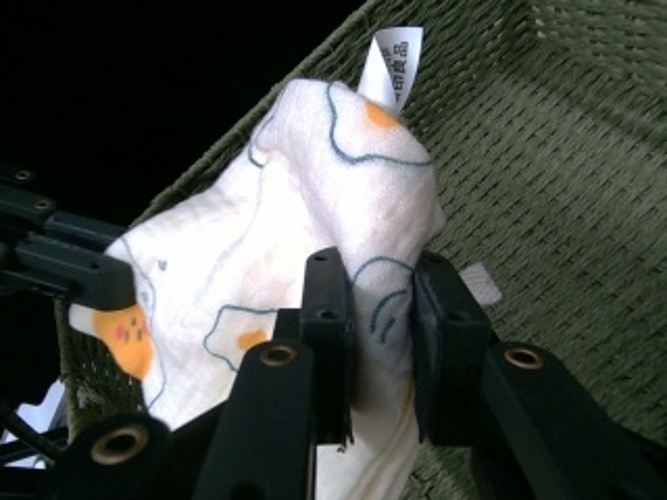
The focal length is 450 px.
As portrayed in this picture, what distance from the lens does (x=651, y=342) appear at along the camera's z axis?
8.86 inches

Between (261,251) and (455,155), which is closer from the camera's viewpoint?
(261,251)

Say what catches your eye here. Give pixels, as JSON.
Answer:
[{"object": "small white label", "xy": [390, 57]}, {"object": "cloth", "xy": [305, 196]}]

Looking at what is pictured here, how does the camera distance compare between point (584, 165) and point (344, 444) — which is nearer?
point (344, 444)

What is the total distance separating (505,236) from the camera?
0.288m

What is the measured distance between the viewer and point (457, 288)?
0.279ft

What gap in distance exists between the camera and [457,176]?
1.074ft

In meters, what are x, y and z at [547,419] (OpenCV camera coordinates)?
(0.026, 0.021, 0.056)

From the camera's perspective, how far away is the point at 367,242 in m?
0.088

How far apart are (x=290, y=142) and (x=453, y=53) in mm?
259

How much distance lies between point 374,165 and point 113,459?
65 millimetres

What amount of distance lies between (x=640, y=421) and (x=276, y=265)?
199 millimetres

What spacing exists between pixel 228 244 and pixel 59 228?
0.289ft

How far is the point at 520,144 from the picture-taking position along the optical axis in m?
0.314

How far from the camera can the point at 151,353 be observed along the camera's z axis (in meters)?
0.159

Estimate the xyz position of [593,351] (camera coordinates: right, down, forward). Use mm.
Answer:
(135, 53, 236)

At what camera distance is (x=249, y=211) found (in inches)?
5.43

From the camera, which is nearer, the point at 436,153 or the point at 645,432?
the point at 645,432
